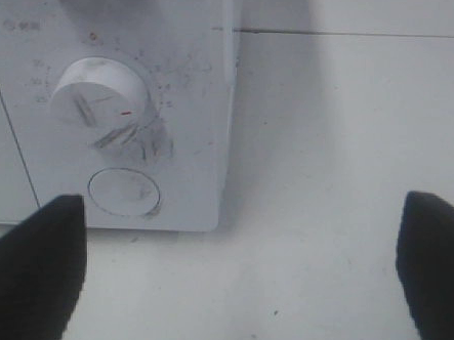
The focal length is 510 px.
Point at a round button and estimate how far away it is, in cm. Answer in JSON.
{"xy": [125, 192], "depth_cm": 25.6}
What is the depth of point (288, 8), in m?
0.521
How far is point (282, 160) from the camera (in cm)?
34.7
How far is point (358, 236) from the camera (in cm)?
29.9
